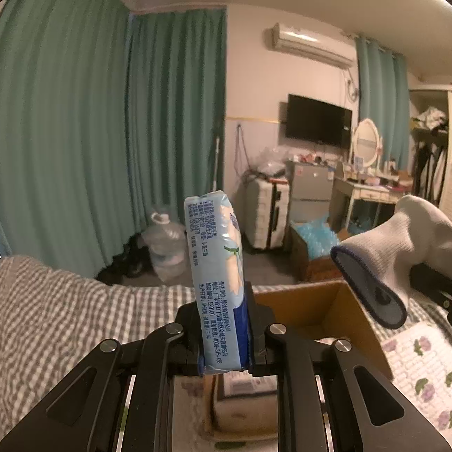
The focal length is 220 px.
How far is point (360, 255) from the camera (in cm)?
10.0
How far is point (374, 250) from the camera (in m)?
0.098
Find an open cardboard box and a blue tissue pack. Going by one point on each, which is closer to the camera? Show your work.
Open cardboard box: at (312, 306), depth ~ 30.9 cm
Blue tissue pack: at (218, 271), depth ~ 7.7 cm
Depths: 7.7 < 30.9
Closer to the camera: blue tissue pack
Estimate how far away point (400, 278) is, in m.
0.100
